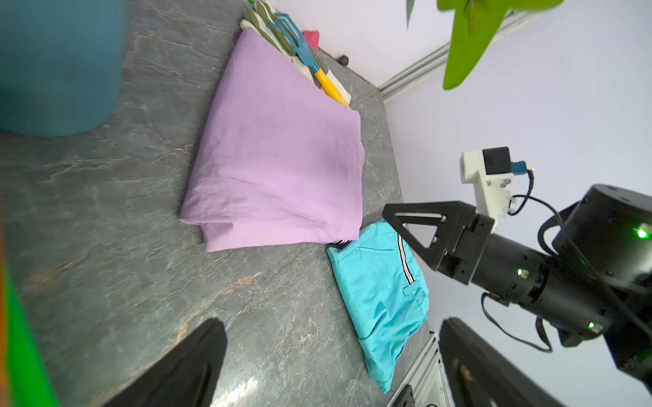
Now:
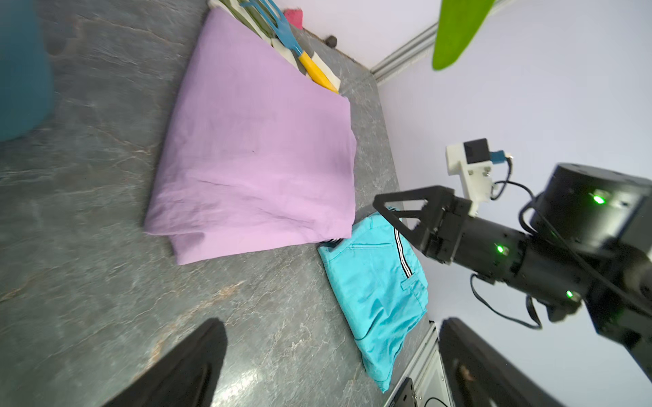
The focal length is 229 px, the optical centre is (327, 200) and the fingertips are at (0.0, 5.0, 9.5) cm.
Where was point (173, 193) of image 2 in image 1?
[207, 187]
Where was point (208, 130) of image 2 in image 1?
[238, 133]
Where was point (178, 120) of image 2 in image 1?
[212, 124]
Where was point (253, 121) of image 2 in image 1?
[275, 128]
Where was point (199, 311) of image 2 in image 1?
[221, 297]
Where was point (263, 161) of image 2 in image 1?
[283, 164]
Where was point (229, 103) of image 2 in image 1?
[256, 111]
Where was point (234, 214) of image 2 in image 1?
[258, 209]
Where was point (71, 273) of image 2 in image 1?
[119, 250]
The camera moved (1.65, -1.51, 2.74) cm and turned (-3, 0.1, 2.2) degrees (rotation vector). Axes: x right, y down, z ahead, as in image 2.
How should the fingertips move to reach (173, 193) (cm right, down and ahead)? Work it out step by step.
Match in image 1: (207, 187)
Lens distortion: small
Without the rotation = (207, 187) rotated by (3, -0.1, -2.2) degrees = (205, 180)
Parallax in x = 205 − 173 = 32 px
Pixels from centre = 205 − 327 = -122 px
Depth = (focal length × move right − pixels from centre × move ahead) ÷ parallax = (229 × 1.65 − (-122) × 2.74) ÷ 32 = (377.85 − (-334.28)) ÷ 32 = 712.13 ÷ 32 = 22.3 cm
Right of the camera ≈ -15.2 cm
Down from the camera ≈ -0.6 cm
Offset = (right, down, depth) − fingertips = (-15.2, -0.6, 22.3) − (0.0, 5.0, 9.5) = (-15.2, -5.6, 12.8) cm
Between the fingers? no
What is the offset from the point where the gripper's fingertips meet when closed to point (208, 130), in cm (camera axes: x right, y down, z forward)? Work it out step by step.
Match in image 1: (238, 133)
Lens distortion: small
Without the rotation = (238, 133) rotated by (3, -0.1, -2.2) degrees = (233, 123)
Parallax in x = 233 − 208 = 25 px
Pixels from centre = 233 − 327 = -94 px
Depth = (focal length × move right − pixels from centre × move ahead) ÷ parallax = (229 × 1.65 − (-94) × 2.74) ÷ 25 = (377.85 − (-257.56)) ÷ 25 = 635.41 ÷ 25 = 25.4 cm
Right of the camera ≈ -13.2 cm
Down from the camera ≈ -7.4 cm
Offset = (right, down, depth) − fingertips = (-13.2, -7.4, 25.4) − (0.0, 5.0, 9.5) = (-13.2, -12.4, 15.9) cm
Between the fingers? no
